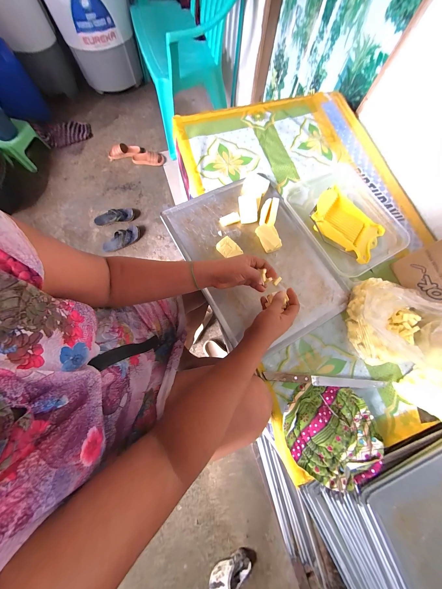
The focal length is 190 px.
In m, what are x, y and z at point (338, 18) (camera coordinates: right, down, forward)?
(0.407, -0.958, 0.662)

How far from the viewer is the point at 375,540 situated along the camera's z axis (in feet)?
1.160

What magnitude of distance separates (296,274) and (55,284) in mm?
479

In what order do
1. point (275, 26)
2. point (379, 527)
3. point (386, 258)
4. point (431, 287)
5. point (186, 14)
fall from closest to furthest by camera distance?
1. point (379, 527)
2. point (431, 287)
3. point (386, 258)
4. point (275, 26)
5. point (186, 14)

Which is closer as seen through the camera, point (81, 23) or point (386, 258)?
point (386, 258)

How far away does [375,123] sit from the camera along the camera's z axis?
644 mm

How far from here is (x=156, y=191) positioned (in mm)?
1510

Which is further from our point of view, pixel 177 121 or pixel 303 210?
pixel 177 121

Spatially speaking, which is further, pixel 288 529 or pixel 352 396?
pixel 288 529

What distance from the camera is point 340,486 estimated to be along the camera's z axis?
14.30 inches

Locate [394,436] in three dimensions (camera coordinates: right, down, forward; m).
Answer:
(0.366, 0.300, 0.403)

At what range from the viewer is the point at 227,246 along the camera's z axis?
1.574ft

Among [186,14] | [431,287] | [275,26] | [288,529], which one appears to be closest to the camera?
[431,287]

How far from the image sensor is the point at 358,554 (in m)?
0.400

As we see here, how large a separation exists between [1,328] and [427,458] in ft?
2.245

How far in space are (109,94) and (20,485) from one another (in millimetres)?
2799

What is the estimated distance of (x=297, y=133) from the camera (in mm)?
613

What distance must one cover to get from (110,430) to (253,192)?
0.592m

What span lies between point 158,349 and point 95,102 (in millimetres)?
2618

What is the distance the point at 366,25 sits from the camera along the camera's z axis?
1.981 feet

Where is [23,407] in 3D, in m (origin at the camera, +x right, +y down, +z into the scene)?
(-0.190, 0.109, 0.184)

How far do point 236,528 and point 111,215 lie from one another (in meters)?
2.030

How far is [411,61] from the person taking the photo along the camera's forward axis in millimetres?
512
